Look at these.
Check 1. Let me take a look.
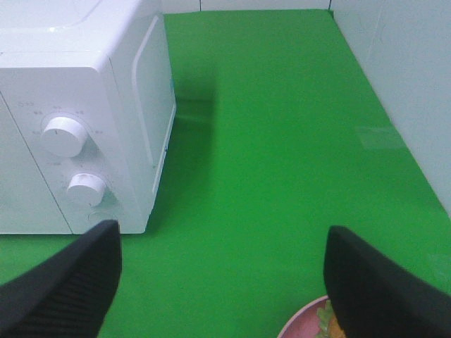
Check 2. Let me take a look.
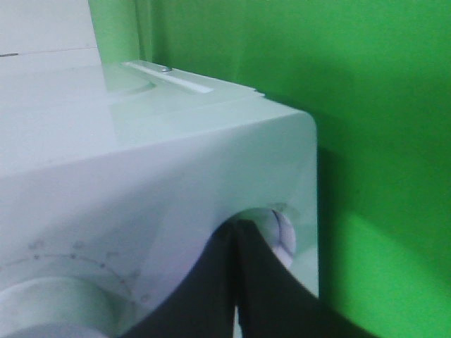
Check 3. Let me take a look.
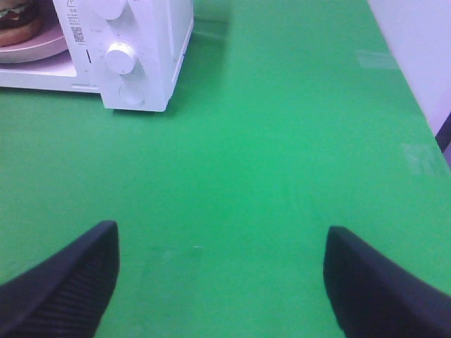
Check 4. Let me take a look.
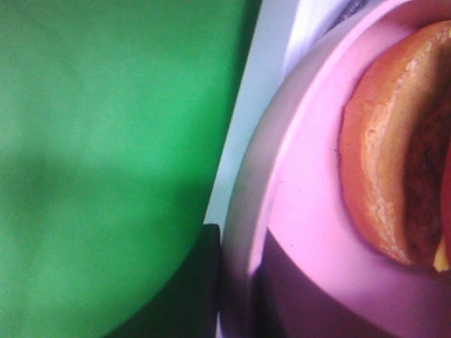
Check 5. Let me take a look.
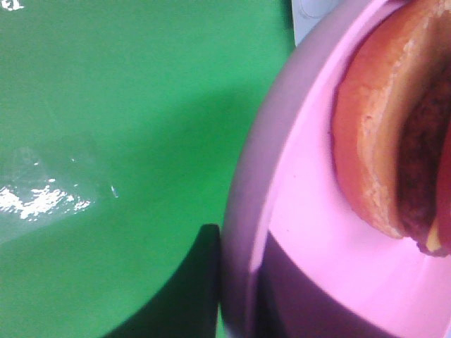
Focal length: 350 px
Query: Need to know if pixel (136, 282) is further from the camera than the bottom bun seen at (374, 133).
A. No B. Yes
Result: B
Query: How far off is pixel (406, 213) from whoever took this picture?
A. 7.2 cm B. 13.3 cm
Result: B
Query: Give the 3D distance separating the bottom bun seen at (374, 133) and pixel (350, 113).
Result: 1.2 cm.
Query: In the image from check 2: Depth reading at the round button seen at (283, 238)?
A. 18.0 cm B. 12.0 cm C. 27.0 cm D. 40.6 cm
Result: B
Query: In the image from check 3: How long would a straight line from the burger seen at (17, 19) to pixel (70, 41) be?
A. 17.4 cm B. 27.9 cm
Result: A
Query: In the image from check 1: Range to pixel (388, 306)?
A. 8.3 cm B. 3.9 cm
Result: A
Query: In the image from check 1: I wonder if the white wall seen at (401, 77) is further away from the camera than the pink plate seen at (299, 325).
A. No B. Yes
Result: B
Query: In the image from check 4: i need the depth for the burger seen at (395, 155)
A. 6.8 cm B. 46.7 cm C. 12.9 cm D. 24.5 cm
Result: C
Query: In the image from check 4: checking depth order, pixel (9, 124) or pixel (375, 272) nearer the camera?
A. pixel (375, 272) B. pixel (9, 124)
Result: B
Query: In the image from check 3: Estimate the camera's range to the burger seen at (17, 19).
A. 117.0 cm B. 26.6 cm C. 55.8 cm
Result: C
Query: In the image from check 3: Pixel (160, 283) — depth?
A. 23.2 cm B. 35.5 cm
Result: B
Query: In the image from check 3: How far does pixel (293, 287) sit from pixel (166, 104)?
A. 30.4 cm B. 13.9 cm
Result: A
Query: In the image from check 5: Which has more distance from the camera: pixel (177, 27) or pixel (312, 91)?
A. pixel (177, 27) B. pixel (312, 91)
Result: A
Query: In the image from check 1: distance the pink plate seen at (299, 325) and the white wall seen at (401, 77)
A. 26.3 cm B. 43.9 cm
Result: B
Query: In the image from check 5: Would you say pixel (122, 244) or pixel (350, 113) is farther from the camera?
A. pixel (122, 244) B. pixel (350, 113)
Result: A
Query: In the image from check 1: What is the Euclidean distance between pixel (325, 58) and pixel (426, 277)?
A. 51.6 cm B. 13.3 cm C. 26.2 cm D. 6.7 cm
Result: A
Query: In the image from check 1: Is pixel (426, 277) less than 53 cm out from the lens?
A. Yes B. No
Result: A
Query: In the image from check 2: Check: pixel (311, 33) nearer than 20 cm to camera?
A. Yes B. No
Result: A
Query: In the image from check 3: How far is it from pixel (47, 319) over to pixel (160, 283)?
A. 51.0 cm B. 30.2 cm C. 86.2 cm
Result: B
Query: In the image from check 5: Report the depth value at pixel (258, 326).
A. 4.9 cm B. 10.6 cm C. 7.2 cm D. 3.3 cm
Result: C
